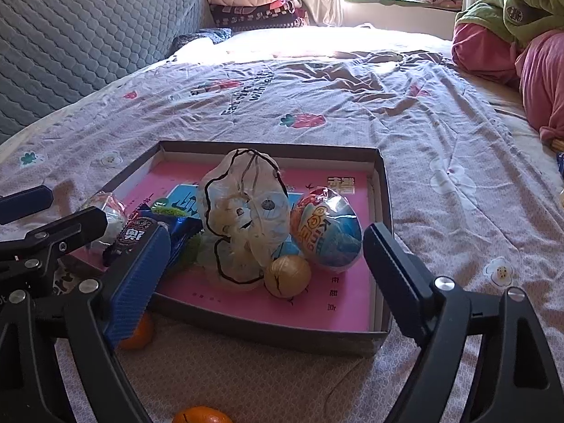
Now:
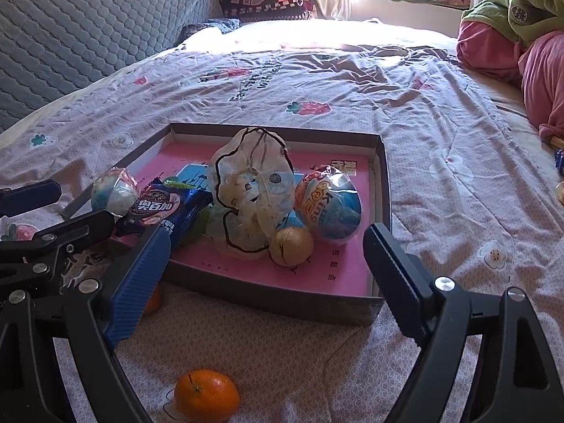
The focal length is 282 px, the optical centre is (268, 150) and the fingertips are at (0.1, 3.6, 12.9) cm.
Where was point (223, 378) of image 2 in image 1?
[220, 415]
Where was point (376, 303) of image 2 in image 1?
[379, 337]
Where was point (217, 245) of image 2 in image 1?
[208, 275]
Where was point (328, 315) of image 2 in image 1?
[328, 348]
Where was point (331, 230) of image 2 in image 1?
[329, 259]
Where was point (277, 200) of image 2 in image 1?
[271, 226]
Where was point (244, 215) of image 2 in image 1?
[236, 243]
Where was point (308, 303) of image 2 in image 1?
[306, 338]
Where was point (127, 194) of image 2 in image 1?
[114, 221]
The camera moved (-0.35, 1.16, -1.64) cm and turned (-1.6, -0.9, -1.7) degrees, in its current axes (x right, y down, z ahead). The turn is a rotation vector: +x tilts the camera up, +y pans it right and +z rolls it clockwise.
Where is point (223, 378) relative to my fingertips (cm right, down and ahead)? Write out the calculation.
In image 1: (220, 415)
Lens distortion: too large to triangulate
Depth by eye ≈ 12.2 cm
Right of the camera ≈ -2.6 cm
Down from the camera ≈ 13.2 cm
From the fingertips = (right, down, depth) - fingertips = (-2.6, 13.2, 12.2) - (0.1, 3.6, 12.9) = (-2.7, 9.6, -0.7) cm
Would the fingertips close on that exact spot? no
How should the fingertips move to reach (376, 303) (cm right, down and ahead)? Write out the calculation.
In image 1: (379, 337)
Lens distortion: too large to triangulate
Depth by eye ≈ 14.0 cm
Right of the camera ≈ 6.4 cm
Down from the camera ≈ 9.0 cm
From the fingertips = (right, down, depth) - fingertips = (6.4, 9.0, 14.0) - (0.1, 3.6, 12.9) = (6.3, 5.4, 1.1) cm
Would the fingertips close on that exact spot? no
